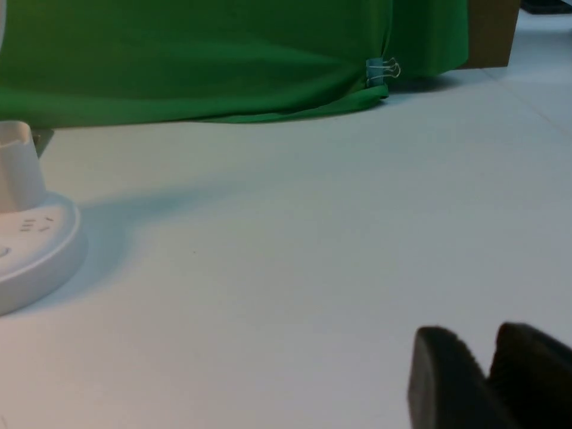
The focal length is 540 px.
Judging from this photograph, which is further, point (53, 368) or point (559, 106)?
point (559, 106)

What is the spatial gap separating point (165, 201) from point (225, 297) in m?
0.148

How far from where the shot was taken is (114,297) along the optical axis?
373 mm

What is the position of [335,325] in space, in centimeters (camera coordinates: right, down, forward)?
(3.2, 7.1, 34.8)

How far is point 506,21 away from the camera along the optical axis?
0.778 m

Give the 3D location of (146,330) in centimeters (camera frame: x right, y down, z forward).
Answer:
(-9.0, 7.5, 34.4)

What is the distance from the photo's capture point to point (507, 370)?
0.387ft

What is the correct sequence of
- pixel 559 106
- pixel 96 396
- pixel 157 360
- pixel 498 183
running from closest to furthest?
pixel 96 396
pixel 157 360
pixel 498 183
pixel 559 106

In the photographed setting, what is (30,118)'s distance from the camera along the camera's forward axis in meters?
0.610

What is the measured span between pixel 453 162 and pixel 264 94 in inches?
9.37

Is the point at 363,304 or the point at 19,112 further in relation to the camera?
the point at 19,112

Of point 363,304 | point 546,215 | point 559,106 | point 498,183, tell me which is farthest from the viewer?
point 559,106

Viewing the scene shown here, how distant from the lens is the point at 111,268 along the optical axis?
0.401 meters

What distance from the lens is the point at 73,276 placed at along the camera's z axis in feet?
1.289

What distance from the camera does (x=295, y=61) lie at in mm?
639

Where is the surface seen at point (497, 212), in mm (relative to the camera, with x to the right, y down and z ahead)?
(178, -2, 464)

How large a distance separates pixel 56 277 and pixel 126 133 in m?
0.279

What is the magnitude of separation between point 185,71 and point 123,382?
407 mm

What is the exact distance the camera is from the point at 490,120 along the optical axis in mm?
637

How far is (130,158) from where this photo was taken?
0.560 meters

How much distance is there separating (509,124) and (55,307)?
51.4 cm

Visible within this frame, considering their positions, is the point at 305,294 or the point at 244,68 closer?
the point at 305,294

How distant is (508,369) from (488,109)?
0.600m
